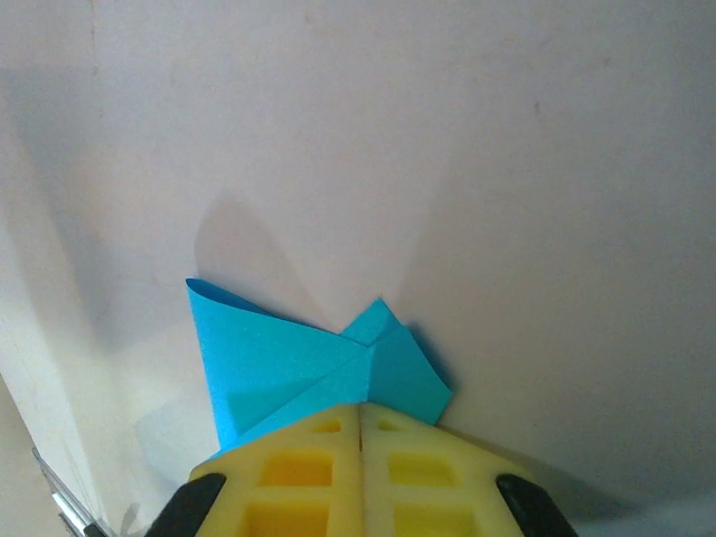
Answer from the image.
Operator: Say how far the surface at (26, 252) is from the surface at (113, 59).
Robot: 18.5 centimetres.
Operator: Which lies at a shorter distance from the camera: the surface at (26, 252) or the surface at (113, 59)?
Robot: The surface at (113, 59).
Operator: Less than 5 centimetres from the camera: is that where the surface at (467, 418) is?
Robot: No.
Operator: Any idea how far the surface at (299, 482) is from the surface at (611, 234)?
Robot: 6.1 centimetres.
